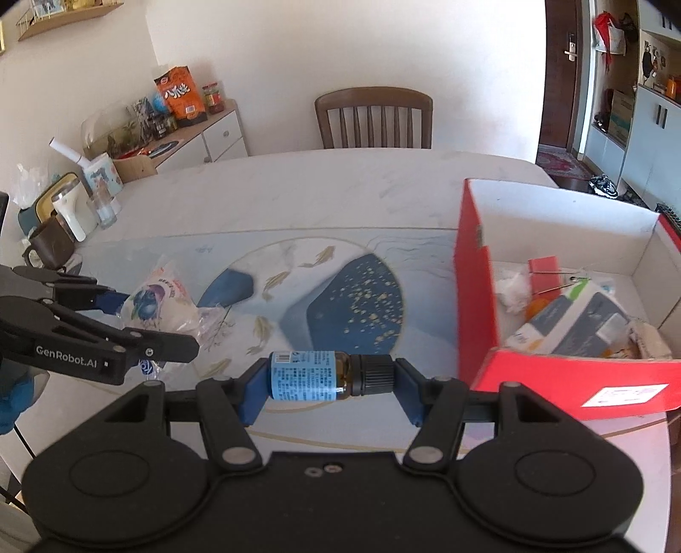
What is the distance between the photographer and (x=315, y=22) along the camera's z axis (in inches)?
34.28

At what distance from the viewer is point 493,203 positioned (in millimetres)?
298

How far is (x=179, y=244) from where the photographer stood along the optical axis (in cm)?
47.7

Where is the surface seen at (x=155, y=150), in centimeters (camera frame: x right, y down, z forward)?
(-60.1, -46.9, 86.8)

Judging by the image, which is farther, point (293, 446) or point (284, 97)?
point (284, 97)

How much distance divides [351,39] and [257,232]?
97.9 cm

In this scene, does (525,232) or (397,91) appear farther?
(397,91)

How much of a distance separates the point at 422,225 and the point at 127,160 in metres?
0.858

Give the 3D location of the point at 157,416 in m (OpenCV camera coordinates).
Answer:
(-0.044, 0.032, 0.066)

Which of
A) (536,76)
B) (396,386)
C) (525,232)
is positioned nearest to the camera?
(396,386)

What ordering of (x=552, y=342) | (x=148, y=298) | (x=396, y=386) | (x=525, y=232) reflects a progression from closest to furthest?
(x=396, y=386)
(x=148, y=298)
(x=552, y=342)
(x=525, y=232)

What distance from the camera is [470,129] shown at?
1.087m

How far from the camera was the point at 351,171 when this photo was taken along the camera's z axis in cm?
56.0

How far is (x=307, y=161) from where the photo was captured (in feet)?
2.036

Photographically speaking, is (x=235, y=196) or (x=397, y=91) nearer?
(x=235, y=196)

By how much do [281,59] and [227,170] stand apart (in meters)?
0.724

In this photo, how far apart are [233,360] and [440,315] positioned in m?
0.217

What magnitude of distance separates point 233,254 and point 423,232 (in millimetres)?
265

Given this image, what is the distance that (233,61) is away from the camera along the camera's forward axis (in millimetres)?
1013

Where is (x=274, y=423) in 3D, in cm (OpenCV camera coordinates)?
(-5.1, 11.6, 25.5)

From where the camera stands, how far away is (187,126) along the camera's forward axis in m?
1.047

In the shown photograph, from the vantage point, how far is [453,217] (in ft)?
1.396

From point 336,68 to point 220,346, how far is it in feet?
3.785
